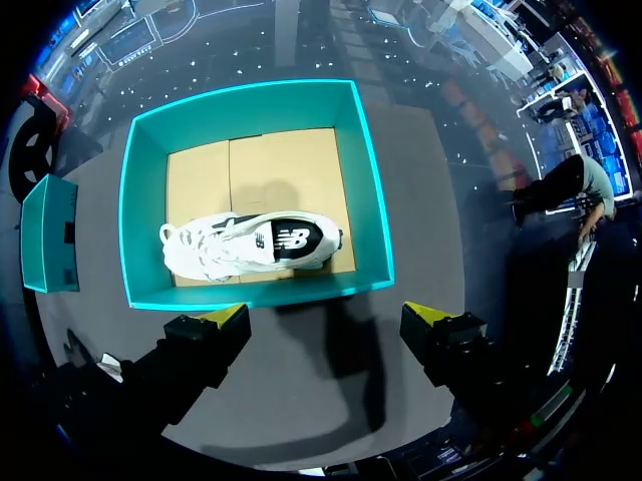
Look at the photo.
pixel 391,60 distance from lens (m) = 0.465
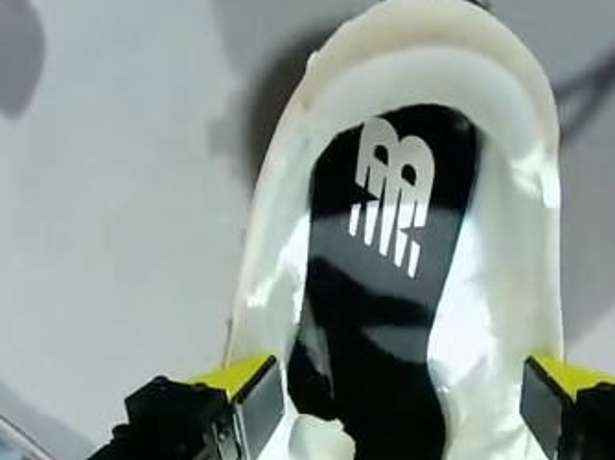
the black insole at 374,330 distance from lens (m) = 0.154
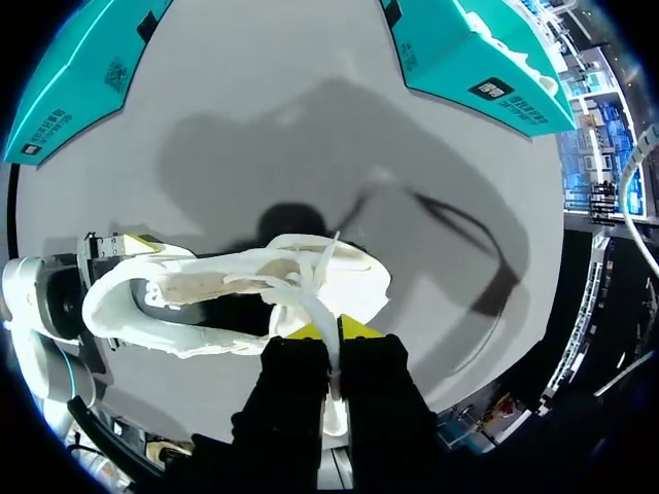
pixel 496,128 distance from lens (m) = 0.278
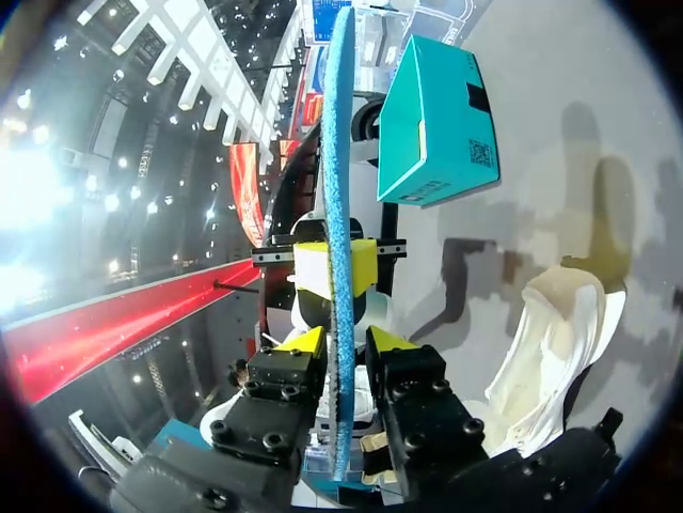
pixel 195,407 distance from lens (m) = 4.614
